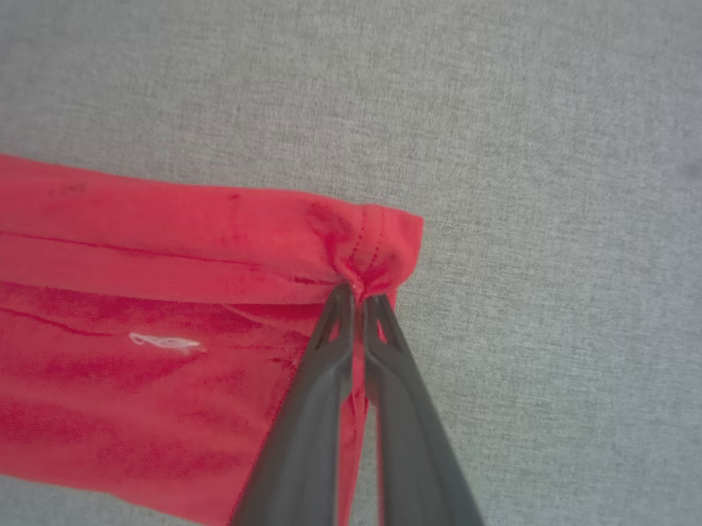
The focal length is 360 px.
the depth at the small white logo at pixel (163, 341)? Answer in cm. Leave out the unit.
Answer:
12.7
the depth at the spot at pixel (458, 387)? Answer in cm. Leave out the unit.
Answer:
14.0
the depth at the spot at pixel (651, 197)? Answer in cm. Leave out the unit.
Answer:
14.4
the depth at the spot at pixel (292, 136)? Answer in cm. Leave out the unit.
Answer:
13.9
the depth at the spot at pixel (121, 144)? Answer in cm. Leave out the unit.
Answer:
13.8
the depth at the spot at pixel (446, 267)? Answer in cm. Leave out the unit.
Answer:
14.0
